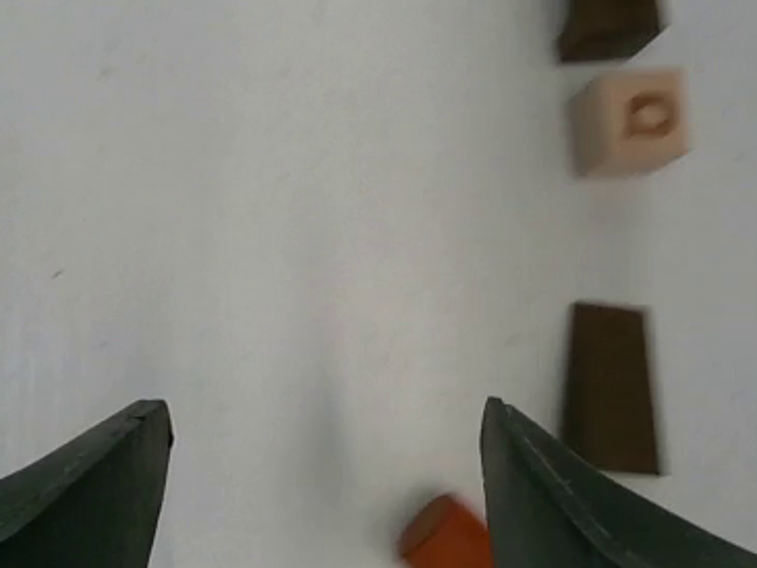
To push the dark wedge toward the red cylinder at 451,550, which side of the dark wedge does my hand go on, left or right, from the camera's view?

right

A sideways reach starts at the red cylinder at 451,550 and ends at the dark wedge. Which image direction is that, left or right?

right

